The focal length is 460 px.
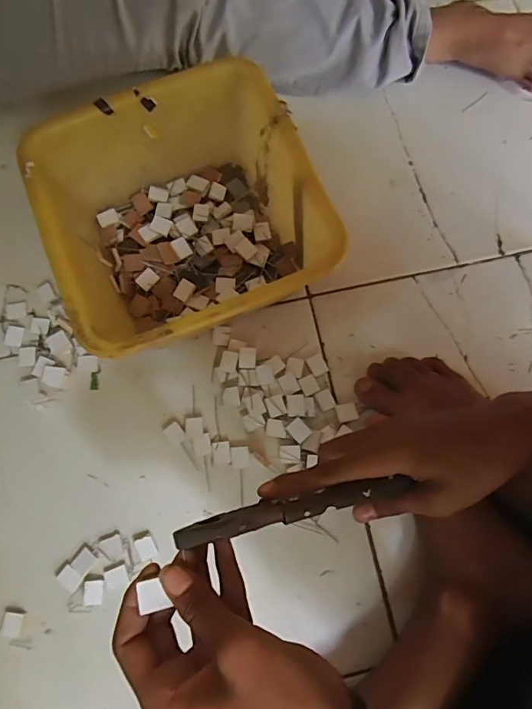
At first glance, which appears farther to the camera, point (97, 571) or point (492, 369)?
point (492, 369)

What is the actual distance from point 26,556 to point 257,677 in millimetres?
353

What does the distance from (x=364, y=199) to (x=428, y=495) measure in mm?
409

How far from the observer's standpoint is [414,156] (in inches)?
23.51

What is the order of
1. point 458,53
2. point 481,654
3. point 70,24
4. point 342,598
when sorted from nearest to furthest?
point 481,654, point 342,598, point 70,24, point 458,53

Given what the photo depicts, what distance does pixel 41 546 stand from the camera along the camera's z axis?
0.48 metres

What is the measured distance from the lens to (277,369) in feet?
1.70

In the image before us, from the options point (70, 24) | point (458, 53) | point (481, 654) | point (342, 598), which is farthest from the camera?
point (458, 53)

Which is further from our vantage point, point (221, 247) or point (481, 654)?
point (221, 247)

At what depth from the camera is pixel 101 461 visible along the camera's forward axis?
499mm

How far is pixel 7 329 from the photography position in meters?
0.54

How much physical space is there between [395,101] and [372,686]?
685 mm

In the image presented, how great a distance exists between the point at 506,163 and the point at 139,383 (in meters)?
0.54

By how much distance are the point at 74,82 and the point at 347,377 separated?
501 millimetres

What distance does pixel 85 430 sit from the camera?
50.6cm

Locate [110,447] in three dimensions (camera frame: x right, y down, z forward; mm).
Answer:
(-171, 103, 502)

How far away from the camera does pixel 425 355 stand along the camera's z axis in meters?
0.53

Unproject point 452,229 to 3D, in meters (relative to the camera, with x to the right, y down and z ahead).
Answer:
(0.233, -0.155, 0.570)

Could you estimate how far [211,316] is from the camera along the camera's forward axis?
414mm

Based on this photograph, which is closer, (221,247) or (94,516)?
(94,516)

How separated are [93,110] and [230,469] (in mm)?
402

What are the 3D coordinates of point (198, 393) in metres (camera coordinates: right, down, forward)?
(-0.076, 0.044, 0.516)

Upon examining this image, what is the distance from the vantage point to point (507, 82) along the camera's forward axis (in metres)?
0.61
